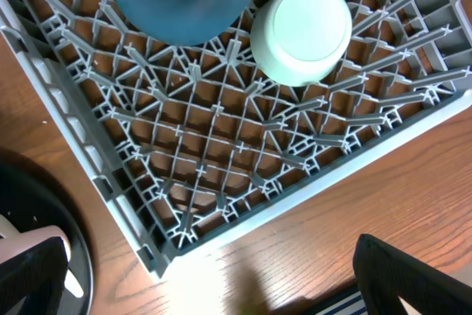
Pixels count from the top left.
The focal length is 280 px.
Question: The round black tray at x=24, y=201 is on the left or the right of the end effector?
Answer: Left.

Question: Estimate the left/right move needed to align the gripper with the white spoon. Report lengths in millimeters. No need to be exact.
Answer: Left by 306 millimeters.

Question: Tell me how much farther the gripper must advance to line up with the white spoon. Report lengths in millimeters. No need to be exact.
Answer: 256 millimeters.

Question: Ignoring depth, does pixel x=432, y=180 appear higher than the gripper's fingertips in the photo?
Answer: Yes.

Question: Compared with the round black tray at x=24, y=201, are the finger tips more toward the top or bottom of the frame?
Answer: Bottom.

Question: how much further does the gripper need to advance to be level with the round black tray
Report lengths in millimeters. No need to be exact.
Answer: 273 millimeters.

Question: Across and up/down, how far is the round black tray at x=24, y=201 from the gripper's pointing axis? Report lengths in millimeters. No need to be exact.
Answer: Left by 273 millimeters, down by 161 millimeters.

